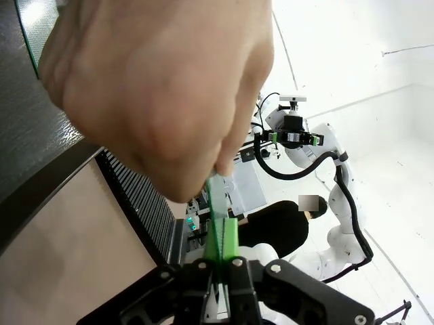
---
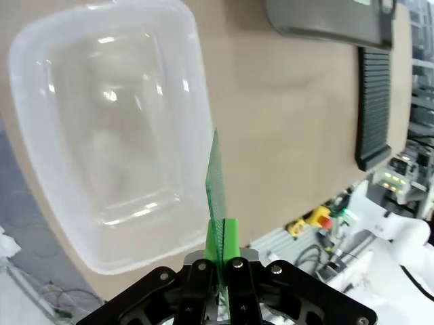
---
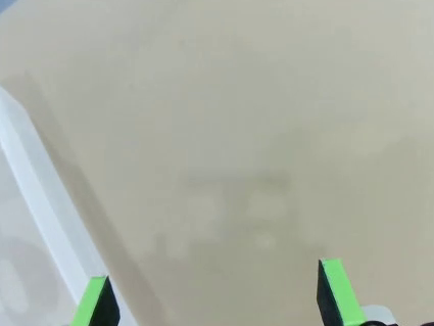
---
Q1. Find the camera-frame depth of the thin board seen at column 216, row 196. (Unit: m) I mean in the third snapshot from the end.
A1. 0.13 metres

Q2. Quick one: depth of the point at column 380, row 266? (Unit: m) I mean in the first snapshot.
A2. 2.62 metres

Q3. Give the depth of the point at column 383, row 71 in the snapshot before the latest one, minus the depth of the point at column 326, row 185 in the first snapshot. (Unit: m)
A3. -4.06 metres

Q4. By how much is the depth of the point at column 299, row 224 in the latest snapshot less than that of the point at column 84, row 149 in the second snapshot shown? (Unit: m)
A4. 0.05 metres

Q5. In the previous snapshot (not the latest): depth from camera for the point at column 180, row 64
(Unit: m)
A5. 0.30 metres

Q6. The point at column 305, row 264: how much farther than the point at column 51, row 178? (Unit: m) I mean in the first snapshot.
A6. 0.52 metres

